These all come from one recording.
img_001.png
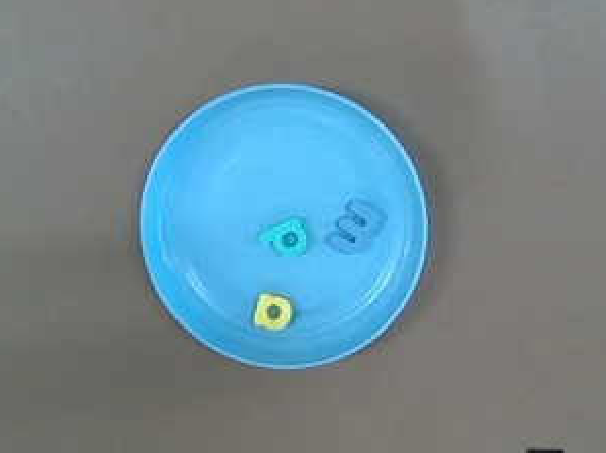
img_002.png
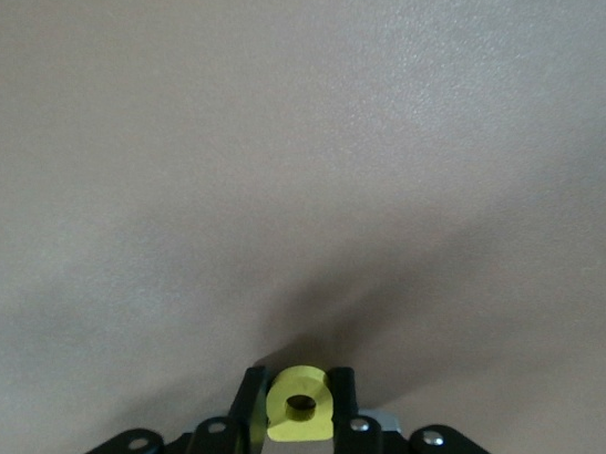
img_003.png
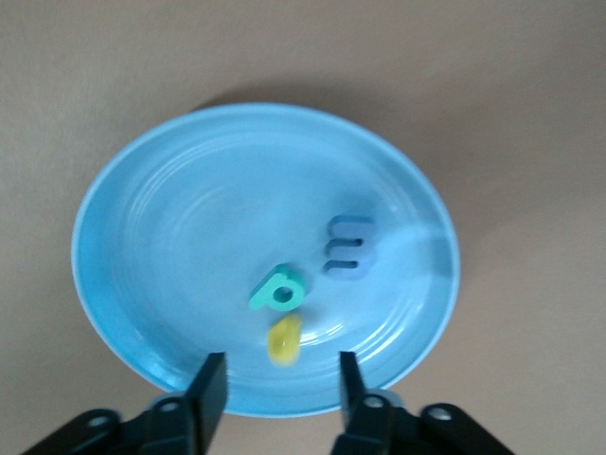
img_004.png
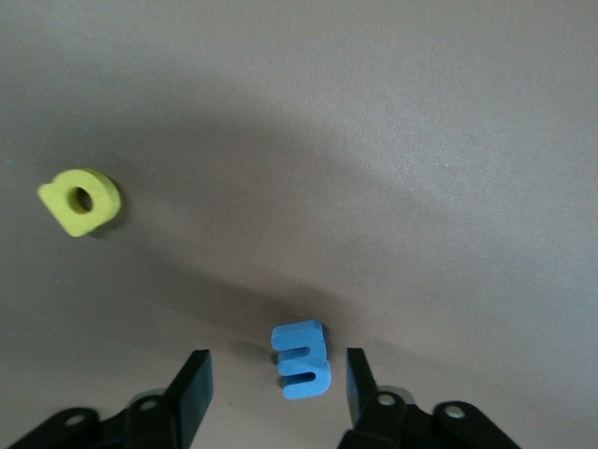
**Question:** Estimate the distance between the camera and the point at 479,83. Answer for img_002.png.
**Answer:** The estimated depth of the point at 479,83 from the camera is 135 mm.

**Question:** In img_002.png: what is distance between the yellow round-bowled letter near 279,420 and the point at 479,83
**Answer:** Going straight from the yellow round-bowled letter near 279,420 to the point at 479,83 covers 132 mm.

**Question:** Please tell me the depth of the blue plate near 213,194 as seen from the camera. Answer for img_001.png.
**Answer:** In camera coordinates, the blue plate near 213,194 has a depth of 563 mm.

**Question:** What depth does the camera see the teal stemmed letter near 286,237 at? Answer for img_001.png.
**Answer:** The camera sees the teal stemmed letter near 286,237 at a depth of 561 mm.

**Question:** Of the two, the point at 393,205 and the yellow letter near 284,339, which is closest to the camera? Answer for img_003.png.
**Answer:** When the point at 393,205 and the yellow letter near 284,339 are compared by distance to the camera, the closer is the point at 393,205.

